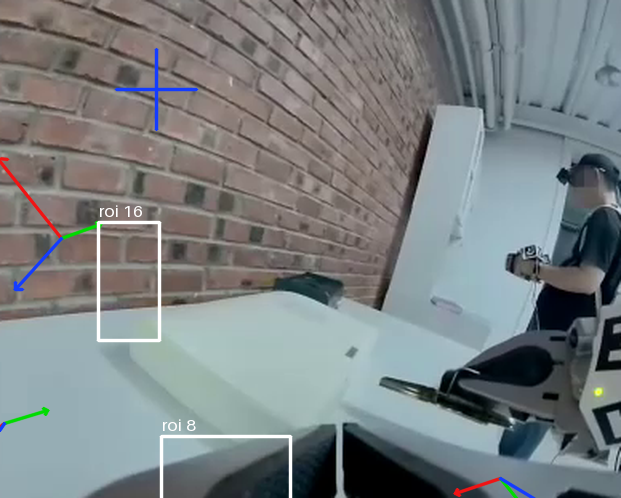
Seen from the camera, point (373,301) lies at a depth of 1359 mm.
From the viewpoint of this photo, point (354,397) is 274 mm away.
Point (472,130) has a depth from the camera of 1148 mm.
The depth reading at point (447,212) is 1208 mm.
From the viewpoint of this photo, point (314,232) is 788 mm away.
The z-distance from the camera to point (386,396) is 289 mm.
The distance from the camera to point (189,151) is 442 mm.
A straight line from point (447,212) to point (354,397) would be 1225 mm long.
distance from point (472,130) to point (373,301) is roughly 1132 mm
